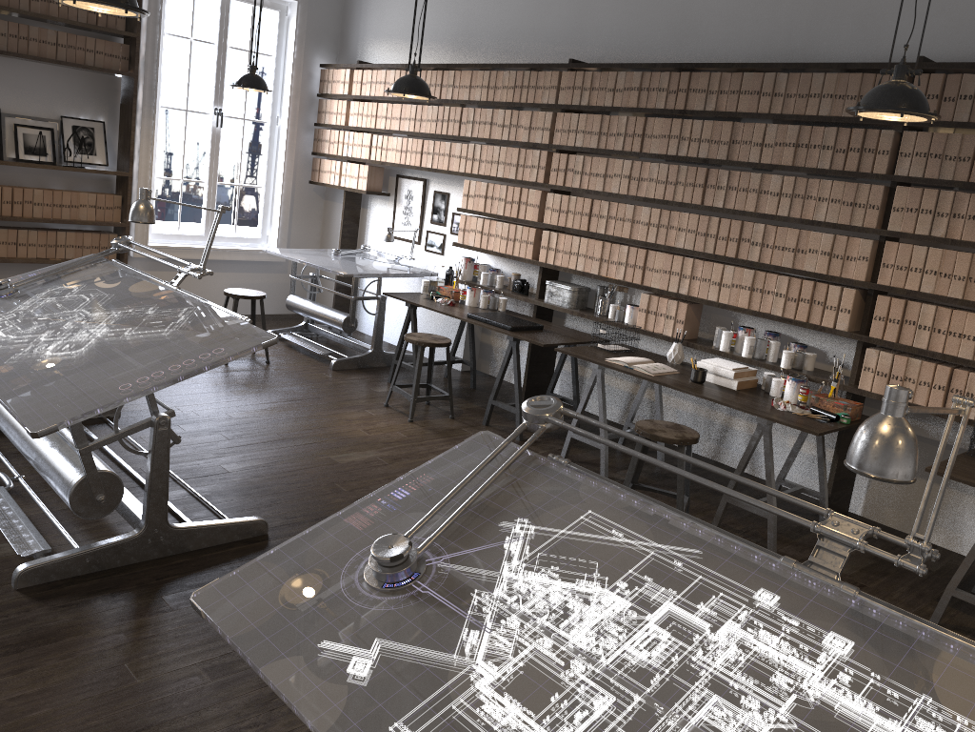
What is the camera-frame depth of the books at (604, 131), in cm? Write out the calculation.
Edge pixels: (606, 114), (601, 148)
Physical size parallel to the image plane: about 22.8 cm
Apparent size = sqrt((606 - 601)^2 + (148 - 114)^2) = 34 px
Focal length: about 840 px
Distance = focal length * physical size / apparent size = 840 * 22.8 / 34 = 563.3 cm
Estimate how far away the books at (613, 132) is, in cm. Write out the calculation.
Edge pixels: (614, 115), (611, 149)
Physical size parallel to the image plane: about 22.8 cm
Apparent size = sqrt((614 - 611)^2 + (149 - 115)^2) = 34 px
Distance = focal length * physical size / apparent size = 840 * 22.8 / 34 = 563.3 cm
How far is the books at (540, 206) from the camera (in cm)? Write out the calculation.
Edge pixels: (541, 191), (536, 221)
Physical size parallel to the image plane: about 21.9 cm
Apparent size = sqrt((541 - 536)^2 + (221 - 191)^2) = 30 px
Distance = focal length * physical size / apparent size = 840 * 21.9 / 30 = 613.2 cm
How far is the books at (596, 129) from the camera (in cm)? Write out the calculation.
Edge pixels: (598, 114), (593, 148)
Physical size parallel to the image plane: about 22.6 cm
Apparent size = sqrt((598 - 593)^2 + (148 - 114)^2) = 34 px
Distance = focal length * physical size / apparent size = 840 * 22.6 / 34 = 558.4 cm
